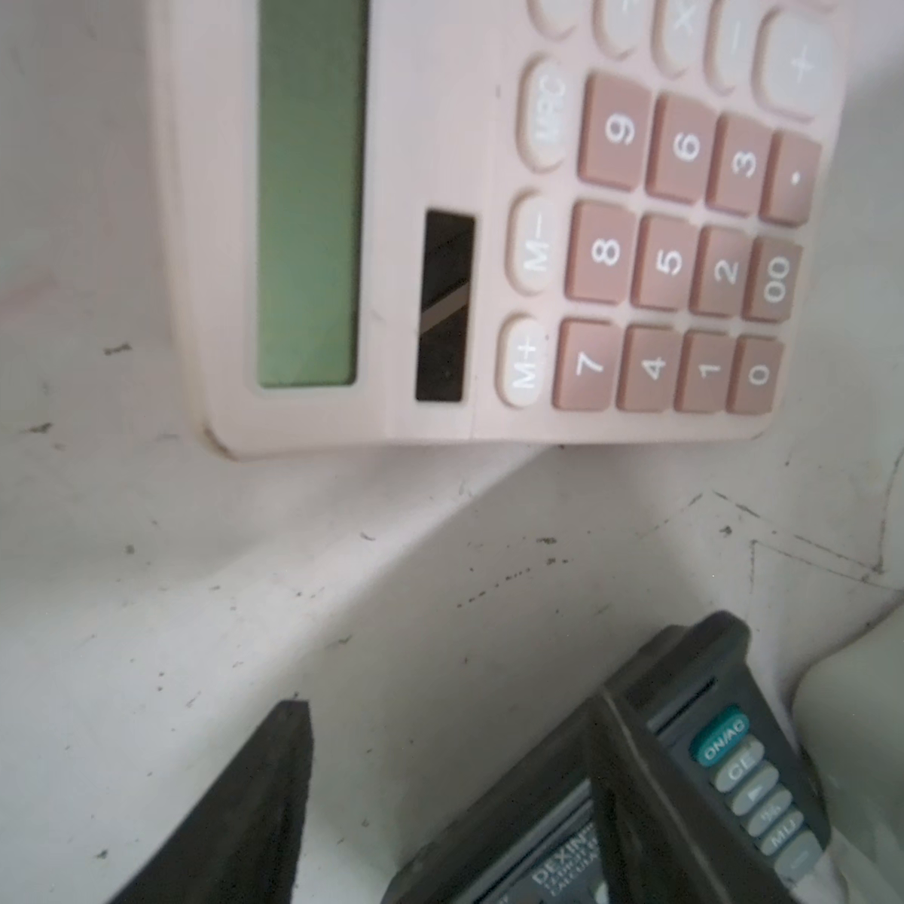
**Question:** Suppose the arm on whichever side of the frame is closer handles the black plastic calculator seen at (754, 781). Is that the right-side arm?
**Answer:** Yes.

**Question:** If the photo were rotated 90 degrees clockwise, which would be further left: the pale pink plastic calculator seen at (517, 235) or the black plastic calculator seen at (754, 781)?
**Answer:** The black plastic calculator.

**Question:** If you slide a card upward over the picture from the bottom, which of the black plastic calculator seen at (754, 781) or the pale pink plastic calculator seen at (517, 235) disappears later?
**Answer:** The pale pink plastic calculator.

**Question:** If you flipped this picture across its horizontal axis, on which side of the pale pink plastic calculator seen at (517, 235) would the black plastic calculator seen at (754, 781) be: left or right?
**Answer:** Right.

